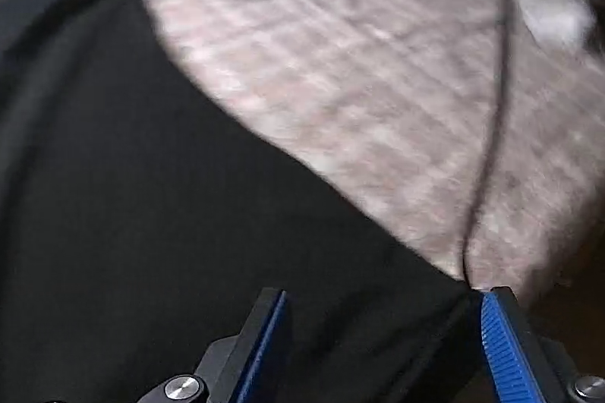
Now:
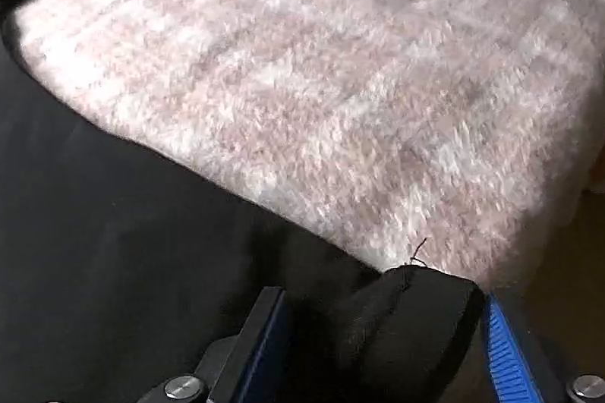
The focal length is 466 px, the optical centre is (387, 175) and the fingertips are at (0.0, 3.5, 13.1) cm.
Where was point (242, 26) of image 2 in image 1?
[358, 87]
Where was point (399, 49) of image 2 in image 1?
[468, 140]
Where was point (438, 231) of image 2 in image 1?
[482, 265]
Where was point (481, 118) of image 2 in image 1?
[515, 200]
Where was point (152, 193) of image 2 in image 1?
[296, 195]
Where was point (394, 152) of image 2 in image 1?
[461, 209]
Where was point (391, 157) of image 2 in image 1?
[459, 212]
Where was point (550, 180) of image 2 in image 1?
[552, 251]
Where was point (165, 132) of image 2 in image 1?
[304, 152]
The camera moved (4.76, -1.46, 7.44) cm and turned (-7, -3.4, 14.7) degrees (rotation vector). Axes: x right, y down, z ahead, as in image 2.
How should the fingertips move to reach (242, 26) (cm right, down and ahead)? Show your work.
Match in image 1: (358, 87)
Lens distortion: too large to triangulate
Depth by eye ~ 19.9 cm
Right of the camera ~ -6.7 cm
Down from the camera ~ -6.9 cm
Offset = (right, down, depth) - fingertips = (-6.7, -6.9, 19.9) - (0.0, 3.5, 13.1) = (-6.7, -10.4, 6.8) cm
Between the fingers? no
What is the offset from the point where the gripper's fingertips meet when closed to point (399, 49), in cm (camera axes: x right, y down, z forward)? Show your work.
Match in image 1: (468, 140)
Lens distortion: small
Without the rotation = (468, 140) rotated by (7, 3.4, -14.7) degrees = (479, 58)
Parallax in x = 479 - 399 = 80 px
Pixels from centre = 479 - 387 = 92 px
Depth = (focal length * move right - pixels from centre * move ahead) / parallax = (466 * 4.76 - 92 * 7.44) / 80 = (2218.16 - 684.48) / 80 = 1533.68 / 80 = 19.2 cm
Right of the camera = (x - centre x) * depth / focal length = (399 - 387) * 19.2 / 466 = 0.5 cm
Down from the camera = (y - centre y) * depth / focal length = (49 - 175) * 19.2 / 466 = -5.2 cm
Offset = (right, down, depth) - fingertips = (0.5, -5.2, 19.2) - (0.0, 3.5, 13.1) = (0.5, -8.7, 6.1) cm
Between the fingers? no
